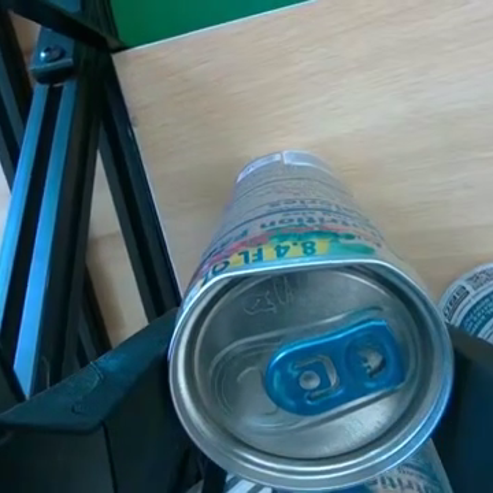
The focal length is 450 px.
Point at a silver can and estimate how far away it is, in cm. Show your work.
Location: (311, 349)
Edge pixels: (186, 428), (394, 256)
Size in the image = sqrt((394 - 186)^2 + (428 - 256)^2) = 270 px
Real size: about 4.8 cm
Distance from the camera = focal length * real size / size in the image = 450 * 4.8 / 270 = 8.0 cm
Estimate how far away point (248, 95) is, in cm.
19.4
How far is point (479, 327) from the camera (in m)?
0.176
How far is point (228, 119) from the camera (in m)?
0.197
